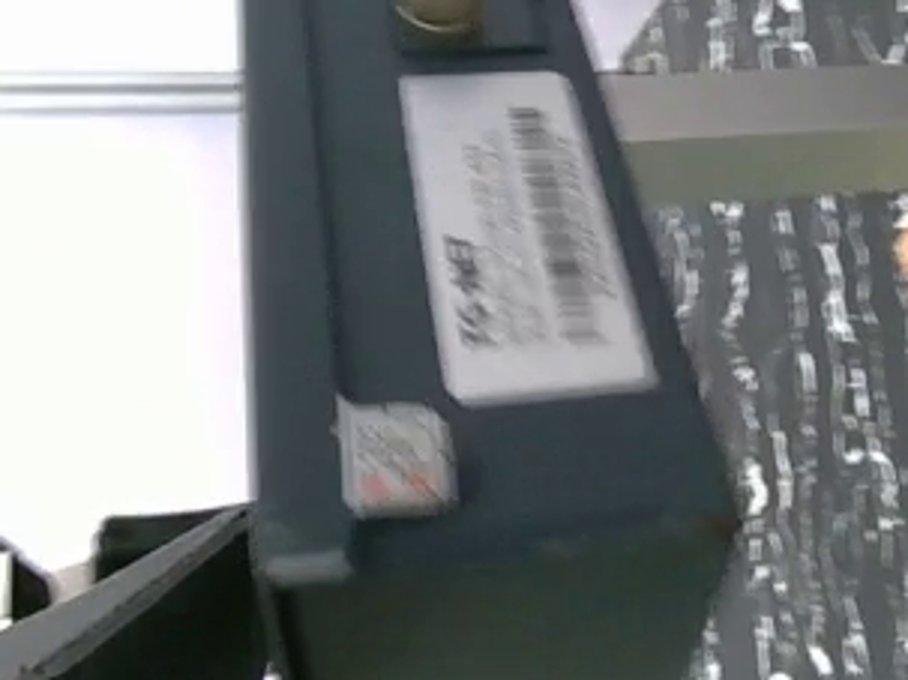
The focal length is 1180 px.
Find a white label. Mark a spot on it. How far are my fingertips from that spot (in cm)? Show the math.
Where the fingertips would meet: pixel (615, 519), depth: about 14.9 cm
White label: pixel (534, 307), depth: about 12.1 cm
Forward = object depth - fingertip depth = 12.1 - 14.9 = -2.8 cm
Right of the fingertips: about -0.8 cm
Down from the fingertips: about -2.6 cm
Distance = sqrt(forward^2 + right^2 + down^2) = sqrt((-2.8)^2 + (-0.8)^2 + (-2.6)^2) = 3.9 cm
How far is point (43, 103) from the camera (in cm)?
102.4
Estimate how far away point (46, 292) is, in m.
1.018
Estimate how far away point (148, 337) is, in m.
1.033
